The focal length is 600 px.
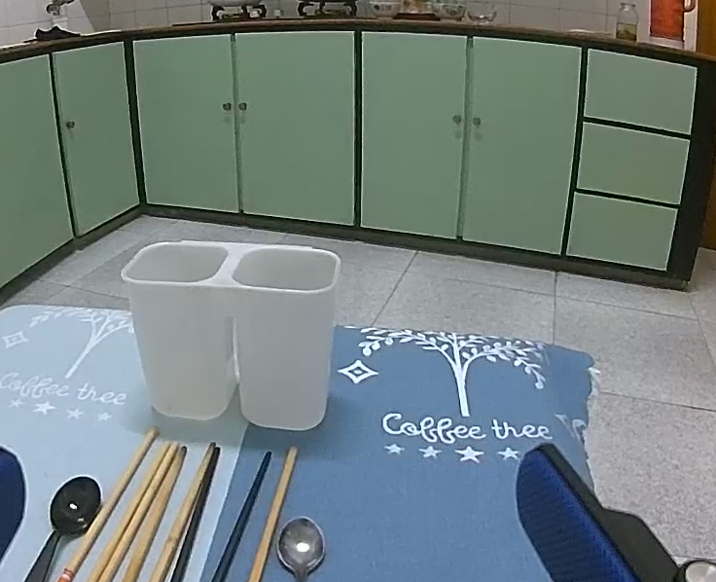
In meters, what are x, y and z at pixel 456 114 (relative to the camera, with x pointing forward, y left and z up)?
(1.879, -0.333, 0.572)

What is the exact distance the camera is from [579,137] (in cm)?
178.4

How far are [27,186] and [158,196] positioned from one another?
0.704 metres

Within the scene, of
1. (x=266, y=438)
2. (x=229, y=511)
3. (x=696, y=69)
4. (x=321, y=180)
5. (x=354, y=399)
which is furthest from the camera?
(x=321, y=180)

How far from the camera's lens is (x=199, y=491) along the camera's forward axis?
0.382 meters

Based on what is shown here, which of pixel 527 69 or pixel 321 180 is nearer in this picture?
pixel 527 69

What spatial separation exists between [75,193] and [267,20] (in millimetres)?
938

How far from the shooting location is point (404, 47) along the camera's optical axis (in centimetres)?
183.5

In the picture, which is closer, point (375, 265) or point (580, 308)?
point (580, 308)

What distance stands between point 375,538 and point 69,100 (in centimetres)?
200.3

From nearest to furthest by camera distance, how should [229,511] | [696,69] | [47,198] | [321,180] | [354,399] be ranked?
1. [229,511]
2. [354,399]
3. [696,69]
4. [47,198]
5. [321,180]

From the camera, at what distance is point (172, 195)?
2.361 meters

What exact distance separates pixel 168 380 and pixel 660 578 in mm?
410

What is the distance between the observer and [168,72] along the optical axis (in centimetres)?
212.1

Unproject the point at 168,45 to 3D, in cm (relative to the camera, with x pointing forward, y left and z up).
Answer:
(206.6, 70.2, 94.7)

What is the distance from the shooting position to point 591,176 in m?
1.822

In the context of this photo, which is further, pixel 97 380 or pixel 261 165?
pixel 261 165

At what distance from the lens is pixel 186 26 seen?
6.686ft

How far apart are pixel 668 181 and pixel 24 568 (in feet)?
6.431

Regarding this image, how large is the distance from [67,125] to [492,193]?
149.9 centimetres

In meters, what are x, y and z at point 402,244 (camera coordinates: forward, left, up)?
(2.160, -0.162, 0.167)

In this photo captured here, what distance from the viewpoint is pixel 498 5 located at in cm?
215.7

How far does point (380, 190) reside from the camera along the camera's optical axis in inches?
82.00
